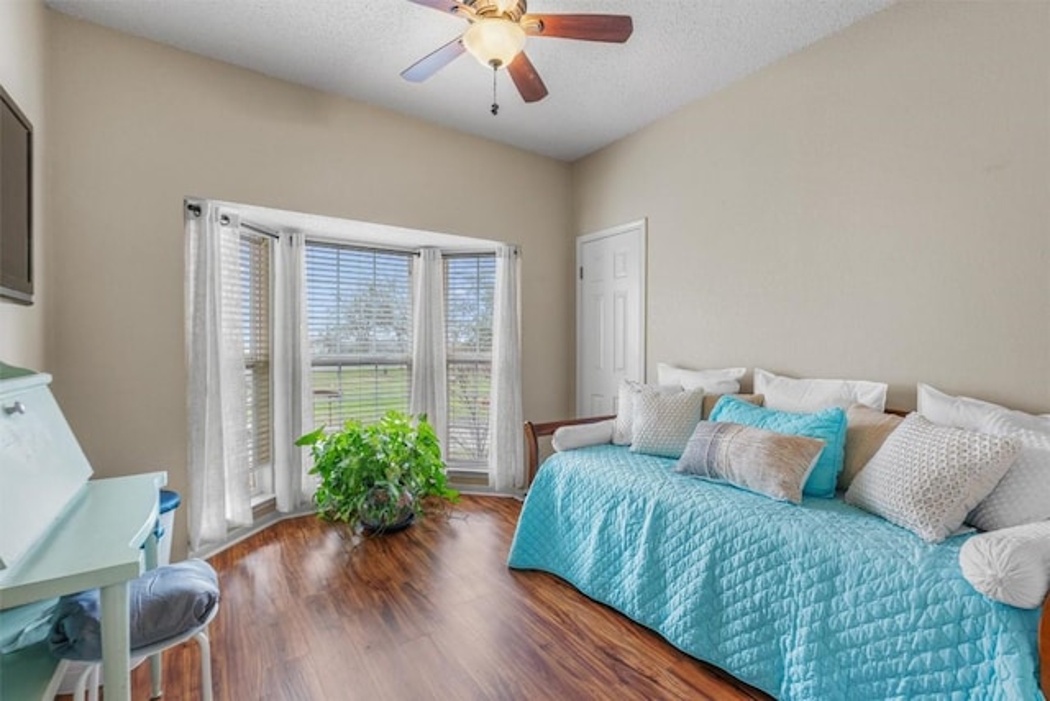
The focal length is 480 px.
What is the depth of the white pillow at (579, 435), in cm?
261.9
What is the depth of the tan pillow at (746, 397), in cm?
248.6
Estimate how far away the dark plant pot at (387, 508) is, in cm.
285.3
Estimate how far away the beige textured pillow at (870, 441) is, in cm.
187.1
